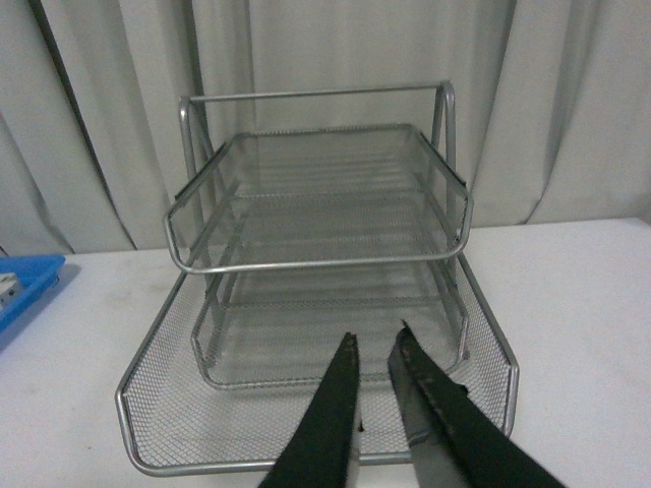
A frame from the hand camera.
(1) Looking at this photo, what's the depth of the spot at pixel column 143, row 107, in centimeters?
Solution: 56.4 cm
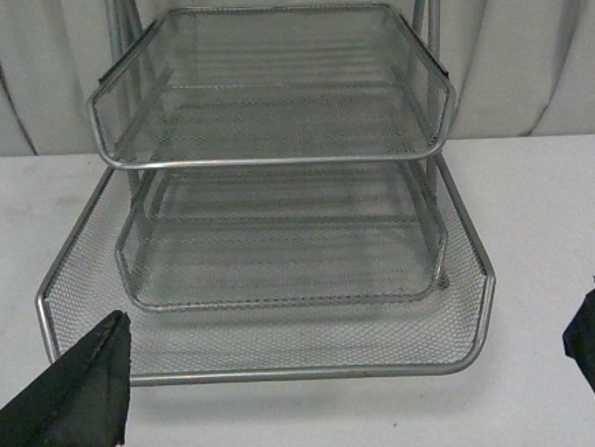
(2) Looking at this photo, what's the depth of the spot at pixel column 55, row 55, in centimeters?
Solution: 63.6 cm
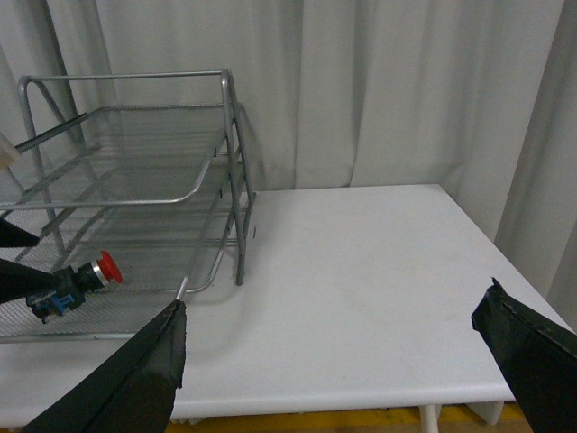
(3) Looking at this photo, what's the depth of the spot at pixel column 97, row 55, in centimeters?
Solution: 58.5 cm
